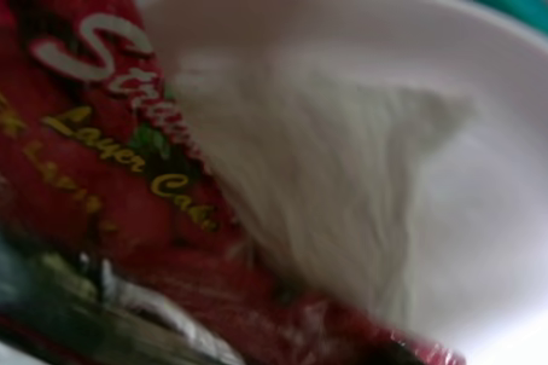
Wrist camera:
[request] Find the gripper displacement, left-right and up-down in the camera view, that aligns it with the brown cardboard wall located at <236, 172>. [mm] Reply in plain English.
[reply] I don't see a brown cardboard wall.
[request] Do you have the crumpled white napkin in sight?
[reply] yep
